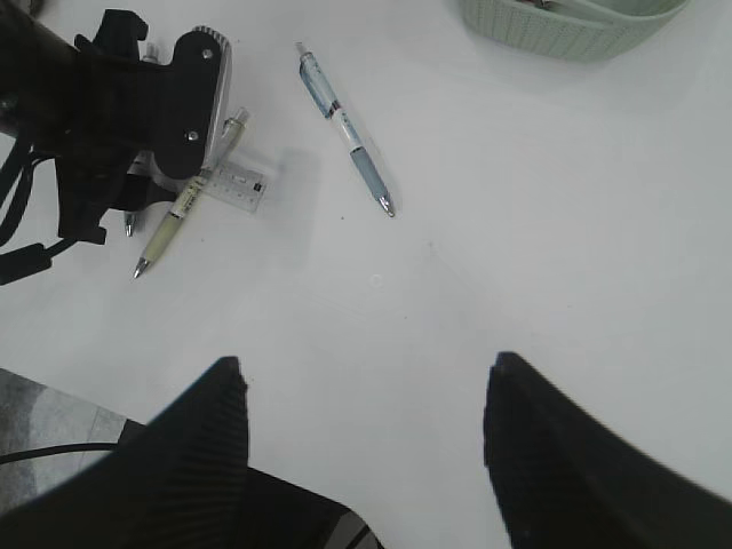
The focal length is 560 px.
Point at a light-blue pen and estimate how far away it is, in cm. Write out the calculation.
Location: (316, 82)
Endpoints: (296, 47), (392, 216)
Apparent size = sqrt((392 - 296)^2 + (216 - 47)^2) = 194 px
Real size: about 15.1 cm
Distance = focal length * real size / apparent size = 560 * 15.1 / 194 = 43.6 cm
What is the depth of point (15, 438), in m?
1.346
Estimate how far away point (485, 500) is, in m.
0.387
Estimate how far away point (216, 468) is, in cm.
9.7
